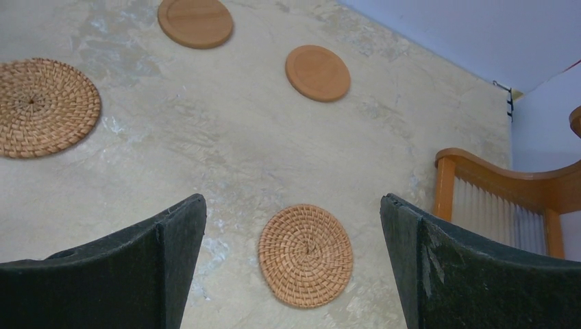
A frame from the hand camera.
[request] the woven coaster at <305, 253>, width
[reply] My estimate is 95 mm.
[request] What's the range from the camera to the ringed coaster at <196, 23>?
[reply] About 367 mm.
[request] From the camera, how far is the woven coaster at <305, 253>?
[reply] 293 mm, roughly.
